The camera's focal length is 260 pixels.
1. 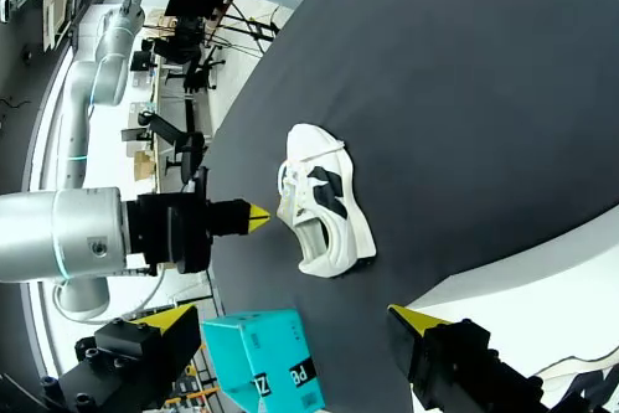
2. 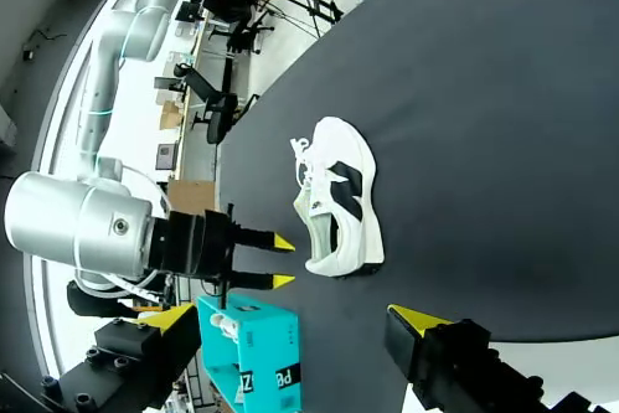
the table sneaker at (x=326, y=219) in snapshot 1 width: 13 centimetres
